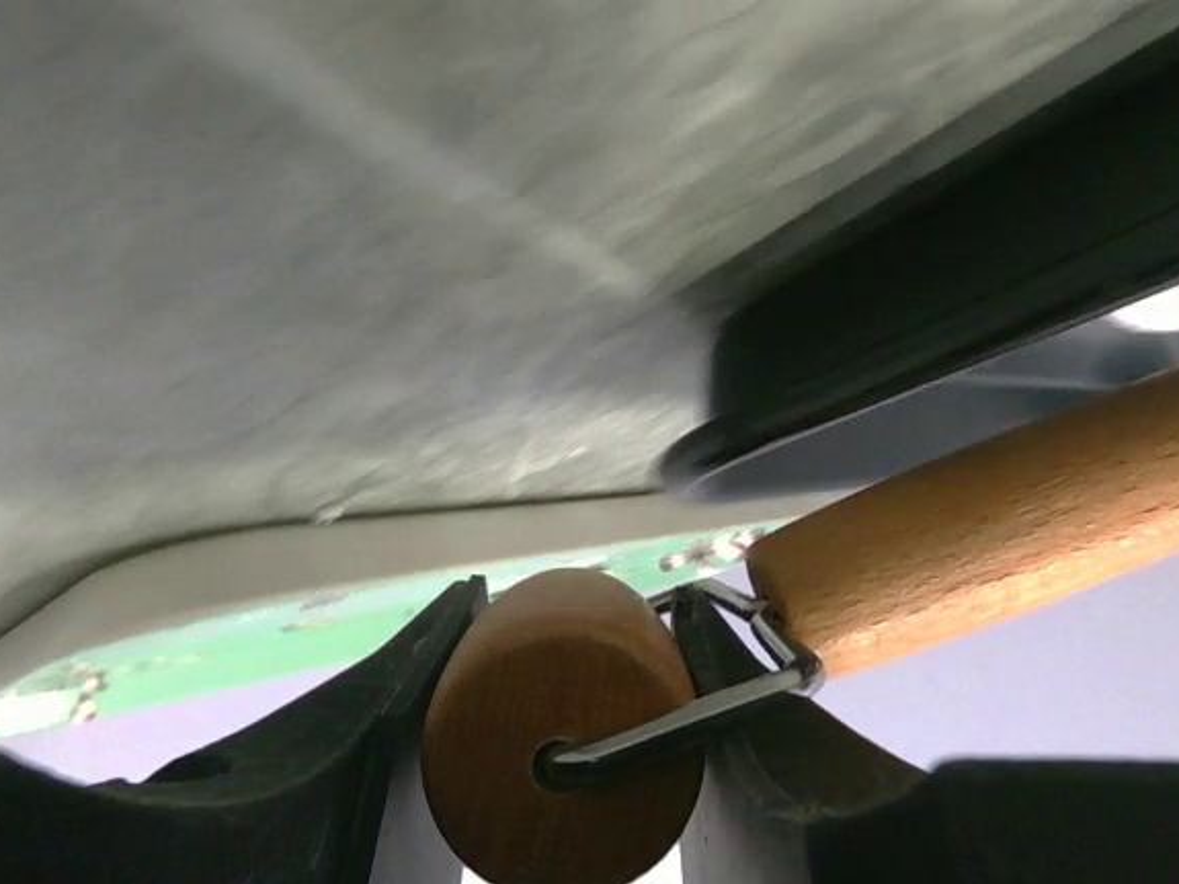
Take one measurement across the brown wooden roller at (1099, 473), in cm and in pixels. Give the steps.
True span ≈ 2.5 cm
Edge pixels: (1075, 411), (1136, 567)
Span in the image = √((1136 − 1075)² + (567 − 411)²) = 168 px
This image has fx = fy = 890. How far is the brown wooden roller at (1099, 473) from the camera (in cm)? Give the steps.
Distance = focal length × true span / span in the image = 890 × 2.5 / 168 = 13.2 cm
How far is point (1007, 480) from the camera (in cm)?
12.9
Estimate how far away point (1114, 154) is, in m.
0.10
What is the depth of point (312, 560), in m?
0.20
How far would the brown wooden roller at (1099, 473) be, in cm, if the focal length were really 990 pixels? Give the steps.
Distance = focal length × true span / span in the image = 990 × 2.5 / 168 = 14.7 cm
